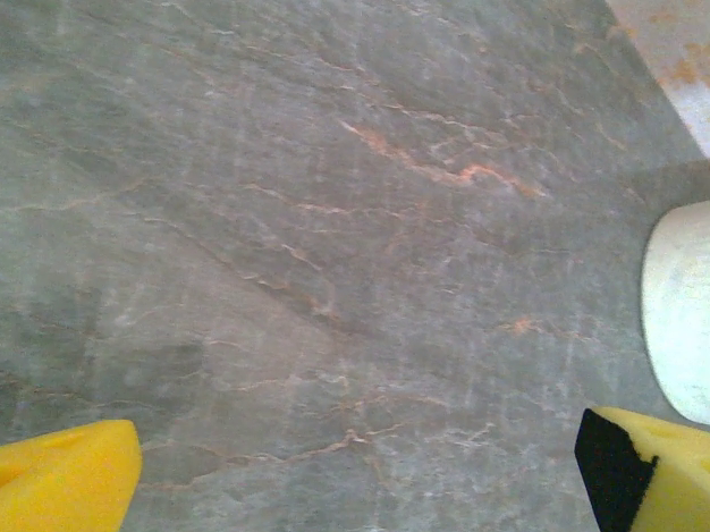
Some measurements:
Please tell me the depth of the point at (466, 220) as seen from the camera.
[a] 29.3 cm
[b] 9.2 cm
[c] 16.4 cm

[a] 29.3 cm

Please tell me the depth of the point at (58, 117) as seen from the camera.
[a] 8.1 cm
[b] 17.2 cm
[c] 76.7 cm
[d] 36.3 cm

[b] 17.2 cm

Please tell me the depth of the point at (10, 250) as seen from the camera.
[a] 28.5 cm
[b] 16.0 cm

[b] 16.0 cm

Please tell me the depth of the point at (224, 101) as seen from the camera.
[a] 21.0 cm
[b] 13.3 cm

[a] 21.0 cm

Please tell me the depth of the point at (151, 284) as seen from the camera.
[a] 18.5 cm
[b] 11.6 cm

[a] 18.5 cm

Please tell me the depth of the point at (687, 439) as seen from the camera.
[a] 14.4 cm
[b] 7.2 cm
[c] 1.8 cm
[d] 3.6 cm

[b] 7.2 cm

